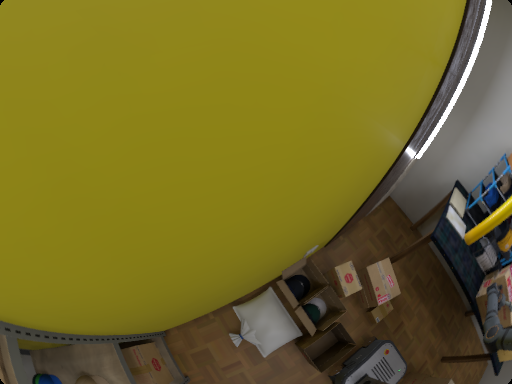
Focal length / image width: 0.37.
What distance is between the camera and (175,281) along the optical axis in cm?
33.8

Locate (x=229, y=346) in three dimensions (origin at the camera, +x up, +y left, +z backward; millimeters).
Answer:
(-1045, 179, -988)

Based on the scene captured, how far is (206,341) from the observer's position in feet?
3.27

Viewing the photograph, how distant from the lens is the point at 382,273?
105.5cm

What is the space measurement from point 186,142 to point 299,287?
1.29 meters

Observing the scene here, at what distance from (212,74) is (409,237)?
2.15 metres

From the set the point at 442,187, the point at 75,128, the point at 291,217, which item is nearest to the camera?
the point at 75,128

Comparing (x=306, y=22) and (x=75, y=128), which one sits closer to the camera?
(x=75, y=128)

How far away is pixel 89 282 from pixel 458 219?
163.9 cm

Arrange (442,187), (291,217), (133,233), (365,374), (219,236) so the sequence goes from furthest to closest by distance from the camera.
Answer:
(442,187) > (365,374) > (291,217) > (219,236) > (133,233)

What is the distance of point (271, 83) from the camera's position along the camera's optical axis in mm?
132

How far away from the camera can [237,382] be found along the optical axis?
82.2 cm

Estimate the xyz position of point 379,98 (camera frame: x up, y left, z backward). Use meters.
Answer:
(0.145, -0.191, -0.228)

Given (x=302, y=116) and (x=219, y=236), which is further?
(x=219, y=236)

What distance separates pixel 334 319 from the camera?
36.94 inches

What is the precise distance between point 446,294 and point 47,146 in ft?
8.39

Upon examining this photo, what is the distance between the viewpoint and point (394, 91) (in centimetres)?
23.5

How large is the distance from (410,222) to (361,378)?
1.59 meters

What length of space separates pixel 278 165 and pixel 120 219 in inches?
7.15

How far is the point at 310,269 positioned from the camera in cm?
120.4

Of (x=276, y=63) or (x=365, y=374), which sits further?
(x=365, y=374)

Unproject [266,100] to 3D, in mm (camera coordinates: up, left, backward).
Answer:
(74, -9, -143)

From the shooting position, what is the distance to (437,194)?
47.13 inches
